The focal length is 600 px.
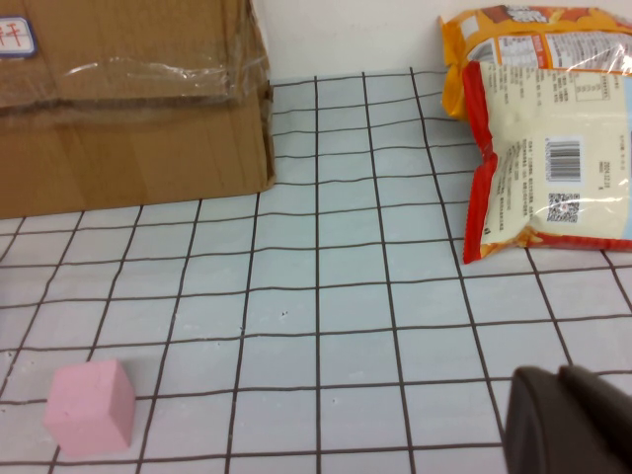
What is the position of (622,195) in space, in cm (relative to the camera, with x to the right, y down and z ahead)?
(19.6, -3.5, 38.5)

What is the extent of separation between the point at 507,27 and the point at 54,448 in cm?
46.0

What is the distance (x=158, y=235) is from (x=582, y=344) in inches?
12.14

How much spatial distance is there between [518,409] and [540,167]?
31.7 cm

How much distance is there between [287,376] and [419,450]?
8.8cm

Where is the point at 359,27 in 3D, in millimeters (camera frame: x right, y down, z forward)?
(45, -218, 587)

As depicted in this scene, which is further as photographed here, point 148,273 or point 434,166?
point 434,166

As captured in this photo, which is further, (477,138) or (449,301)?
(477,138)

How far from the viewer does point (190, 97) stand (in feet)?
1.364

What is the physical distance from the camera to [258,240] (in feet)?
1.486

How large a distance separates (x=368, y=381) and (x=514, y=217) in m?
0.145

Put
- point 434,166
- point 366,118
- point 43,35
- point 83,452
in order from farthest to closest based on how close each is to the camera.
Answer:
point 366,118 > point 434,166 > point 43,35 > point 83,452

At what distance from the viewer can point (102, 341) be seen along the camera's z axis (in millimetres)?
394

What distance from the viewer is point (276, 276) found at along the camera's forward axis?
1.395ft

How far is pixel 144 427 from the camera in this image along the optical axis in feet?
1.136

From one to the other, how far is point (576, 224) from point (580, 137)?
2.24 inches

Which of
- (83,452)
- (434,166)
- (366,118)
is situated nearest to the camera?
(83,452)

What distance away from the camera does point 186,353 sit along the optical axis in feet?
1.252

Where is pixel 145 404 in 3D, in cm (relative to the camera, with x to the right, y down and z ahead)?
(-10.0, 9.1, 35.7)

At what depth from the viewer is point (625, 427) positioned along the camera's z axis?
9.1 centimetres

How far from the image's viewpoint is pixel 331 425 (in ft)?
1.112

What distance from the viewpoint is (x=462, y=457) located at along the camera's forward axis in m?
0.320
